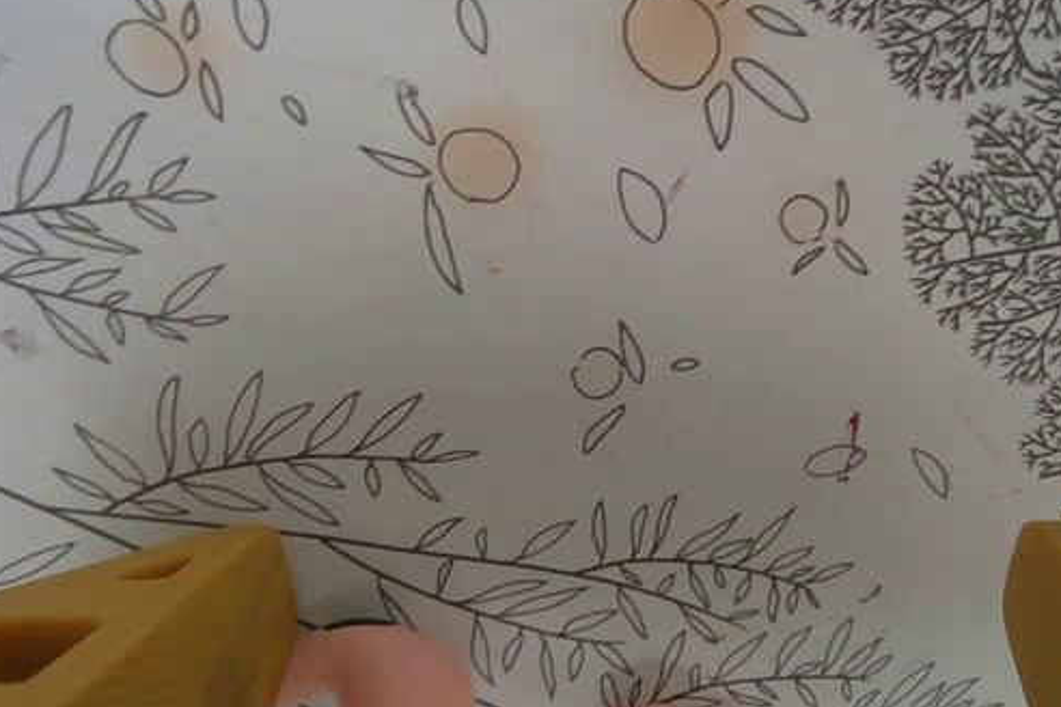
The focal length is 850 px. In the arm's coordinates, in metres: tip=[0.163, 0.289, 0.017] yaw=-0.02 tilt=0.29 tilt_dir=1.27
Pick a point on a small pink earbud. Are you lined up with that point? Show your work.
Small pink earbud: pixel (406, 692)
Spot straight below the gripper: (645, 538)
Error right in the image ≈ -0.028 m
Error up in the image ≈ -0.015 m
Image right, in the arm's axes = (cos(yaw), sin(yaw)) = (cos(-0.02), sin(-0.02)) = (1.000, -0.020)
Image up, in the arm's axes = (-sin(yaw), cos(yaw)) = (0.020, 1.000)
Move = error right * image right + error up * image up = -0.028 * (1.000, -0.020) + (-0.015) * (0.020, 1.000) = (-0.028, -0.014) m
Goal = tip + move = (0.163, 0.289) + (-0.028, -0.014) = (0.135, 0.275) m
Length of the move = sqrt((-0.028)^2 + (-0.014)^2) = 0.031 m
Lined up (within 0.02 m)? 0.031 >= 0.02, so no
